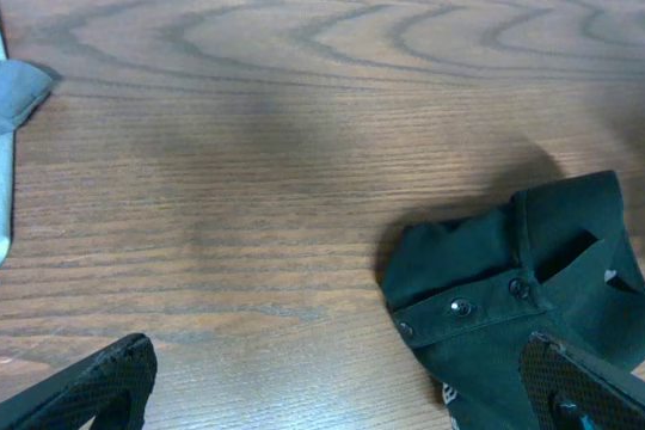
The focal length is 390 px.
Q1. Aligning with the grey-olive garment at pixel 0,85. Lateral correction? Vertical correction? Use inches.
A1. 9.1 in left; 1.4 in up.

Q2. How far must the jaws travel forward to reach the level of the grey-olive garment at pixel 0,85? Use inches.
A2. Roughly 8.0 in.

